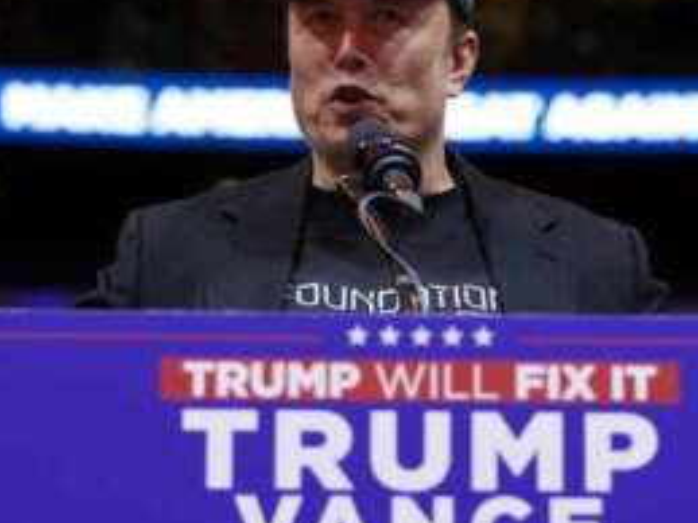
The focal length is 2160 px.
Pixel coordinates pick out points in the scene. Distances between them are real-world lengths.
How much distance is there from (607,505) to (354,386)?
0.19 m

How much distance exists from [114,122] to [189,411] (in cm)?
1281

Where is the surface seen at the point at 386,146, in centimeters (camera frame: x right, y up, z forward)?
(3, 10, 190)

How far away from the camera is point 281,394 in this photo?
1.46 m

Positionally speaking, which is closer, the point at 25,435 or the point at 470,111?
the point at 25,435

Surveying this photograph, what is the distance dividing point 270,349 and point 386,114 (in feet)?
2.09

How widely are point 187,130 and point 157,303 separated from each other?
12125 mm

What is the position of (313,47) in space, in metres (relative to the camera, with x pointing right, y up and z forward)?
(-0.03, 0.20, 2.06)

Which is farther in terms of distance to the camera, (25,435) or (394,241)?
(394,241)

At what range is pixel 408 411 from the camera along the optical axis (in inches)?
57.8

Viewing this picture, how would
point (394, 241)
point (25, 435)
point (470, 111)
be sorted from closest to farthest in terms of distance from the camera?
1. point (25, 435)
2. point (394, 241)
3. point (470, 111)

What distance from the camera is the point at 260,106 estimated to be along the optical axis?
1410cm

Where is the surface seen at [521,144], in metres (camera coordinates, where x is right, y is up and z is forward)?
(1.13, 0.77, 14.17)

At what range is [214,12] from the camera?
15.1m

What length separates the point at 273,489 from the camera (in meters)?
1.45

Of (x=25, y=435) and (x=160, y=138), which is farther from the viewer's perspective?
(x=160, y=138)

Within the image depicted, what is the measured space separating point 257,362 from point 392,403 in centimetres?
10

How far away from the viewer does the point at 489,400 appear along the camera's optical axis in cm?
147

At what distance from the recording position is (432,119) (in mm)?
2098

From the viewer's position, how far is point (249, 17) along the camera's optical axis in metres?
15.0

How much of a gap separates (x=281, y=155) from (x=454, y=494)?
1326cm

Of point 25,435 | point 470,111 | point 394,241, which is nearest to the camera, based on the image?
point 25,435

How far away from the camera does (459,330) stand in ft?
4.81
